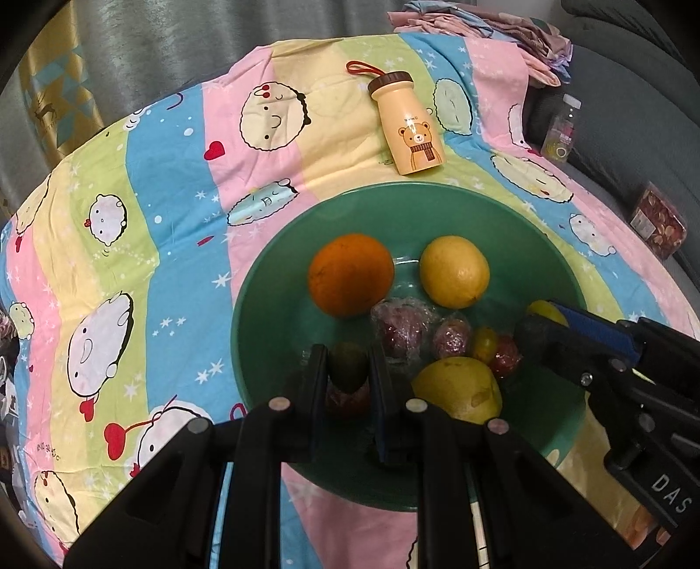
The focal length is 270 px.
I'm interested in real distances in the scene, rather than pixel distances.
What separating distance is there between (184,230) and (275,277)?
246mm

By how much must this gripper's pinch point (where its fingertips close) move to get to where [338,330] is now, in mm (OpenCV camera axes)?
(-9, -1, 73)

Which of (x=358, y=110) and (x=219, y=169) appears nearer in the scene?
(x=219, y=169)

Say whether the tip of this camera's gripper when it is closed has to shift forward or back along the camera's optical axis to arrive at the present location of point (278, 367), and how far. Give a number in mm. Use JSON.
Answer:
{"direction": "forward", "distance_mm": 24}

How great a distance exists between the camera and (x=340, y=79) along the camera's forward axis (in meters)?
0.289

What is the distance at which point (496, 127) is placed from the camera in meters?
0.402

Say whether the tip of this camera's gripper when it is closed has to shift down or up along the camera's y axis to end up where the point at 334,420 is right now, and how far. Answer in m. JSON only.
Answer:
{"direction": "down", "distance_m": 0.049}

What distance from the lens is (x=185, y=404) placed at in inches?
7.10

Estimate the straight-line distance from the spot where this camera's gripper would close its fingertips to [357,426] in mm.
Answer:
58

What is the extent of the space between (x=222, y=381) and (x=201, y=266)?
150 millimetres

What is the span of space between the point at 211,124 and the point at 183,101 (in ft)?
0.223

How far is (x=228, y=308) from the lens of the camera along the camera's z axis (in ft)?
0.767

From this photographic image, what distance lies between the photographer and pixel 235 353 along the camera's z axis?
125 millimetres

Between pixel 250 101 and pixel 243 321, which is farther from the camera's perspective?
pixel 250 101

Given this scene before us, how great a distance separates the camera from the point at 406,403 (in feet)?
0.262

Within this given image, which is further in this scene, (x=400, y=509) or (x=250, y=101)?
(x=250, y=101)

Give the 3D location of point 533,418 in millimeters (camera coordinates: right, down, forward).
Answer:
(100, 72, 109)

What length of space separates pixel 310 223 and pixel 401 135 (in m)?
0.198

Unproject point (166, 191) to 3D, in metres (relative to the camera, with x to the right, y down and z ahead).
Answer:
(-0.246, -0.125, 0.279)

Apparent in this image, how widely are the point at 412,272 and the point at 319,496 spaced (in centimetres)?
18.9

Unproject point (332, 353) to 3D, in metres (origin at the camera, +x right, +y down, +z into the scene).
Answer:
(-0.008, 0.030, 0.116)

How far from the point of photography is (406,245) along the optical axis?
22.3 centimetres

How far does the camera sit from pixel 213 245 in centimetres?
29.8

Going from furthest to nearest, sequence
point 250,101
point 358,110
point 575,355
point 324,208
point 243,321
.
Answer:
point 358,110, point 250,101, point 324,208, point 243,321, point 575,355

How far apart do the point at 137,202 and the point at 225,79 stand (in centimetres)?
20.7

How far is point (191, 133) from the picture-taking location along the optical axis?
261 mm

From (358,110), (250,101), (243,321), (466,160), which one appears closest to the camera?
(243,321)
